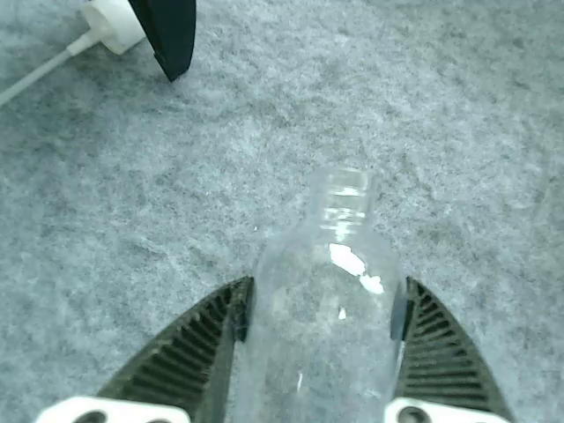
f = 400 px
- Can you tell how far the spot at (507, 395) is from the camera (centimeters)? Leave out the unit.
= 14.7
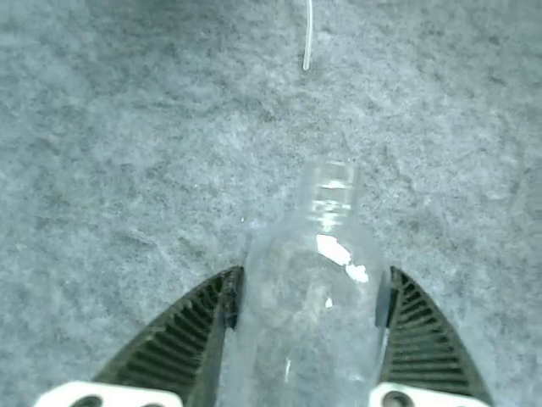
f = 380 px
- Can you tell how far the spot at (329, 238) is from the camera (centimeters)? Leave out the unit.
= 13.7
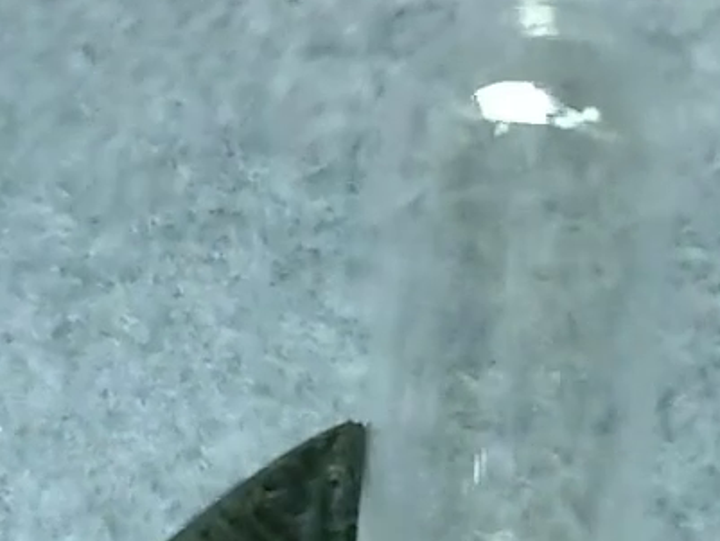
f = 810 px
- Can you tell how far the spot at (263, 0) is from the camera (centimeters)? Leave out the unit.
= 14.3
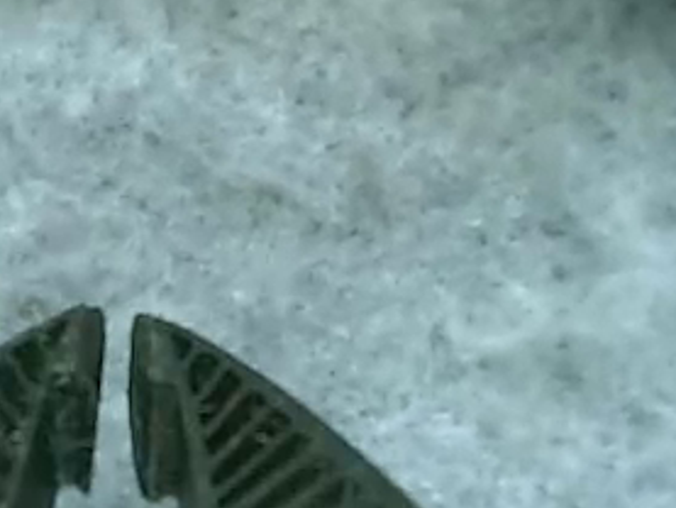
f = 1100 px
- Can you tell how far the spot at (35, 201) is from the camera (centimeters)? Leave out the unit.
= 13.5
